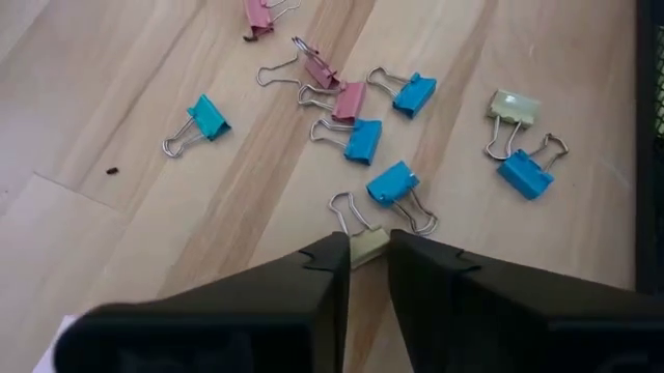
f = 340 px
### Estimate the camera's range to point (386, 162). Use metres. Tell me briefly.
Estimated at 0.118 m.

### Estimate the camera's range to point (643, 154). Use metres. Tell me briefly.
Estimated at 0.111 m.

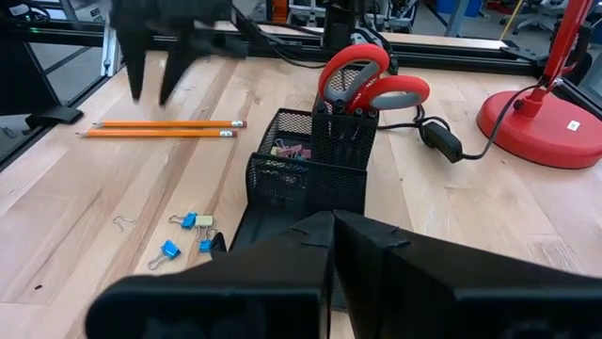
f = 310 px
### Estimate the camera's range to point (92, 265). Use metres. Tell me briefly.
Estimated at 0.242 m.

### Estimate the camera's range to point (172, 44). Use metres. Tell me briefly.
Estimated at 0.329 m.

